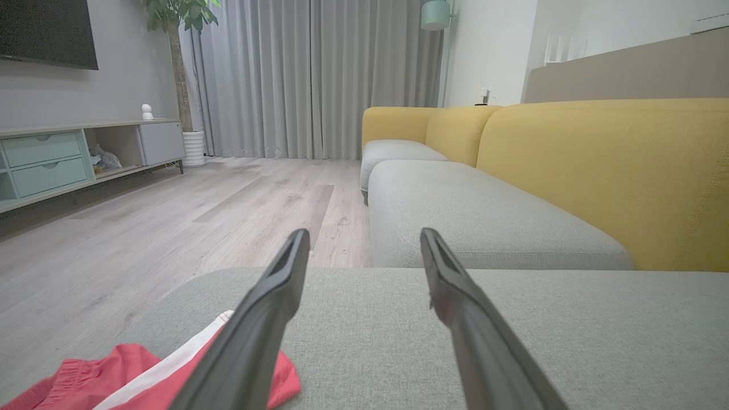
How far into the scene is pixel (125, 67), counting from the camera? 2.25 m
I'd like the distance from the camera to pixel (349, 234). 1.45 m
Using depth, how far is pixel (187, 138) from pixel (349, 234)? 2.37 m
